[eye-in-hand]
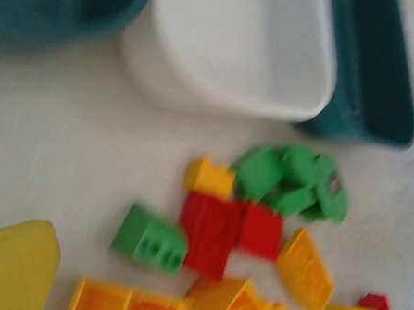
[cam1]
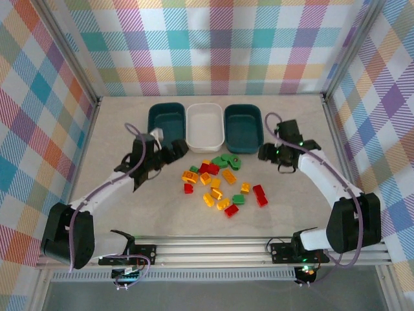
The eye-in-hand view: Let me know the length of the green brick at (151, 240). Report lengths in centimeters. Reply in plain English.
It's 4.3 centimetres long.
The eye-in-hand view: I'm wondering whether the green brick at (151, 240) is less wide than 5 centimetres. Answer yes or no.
Yes
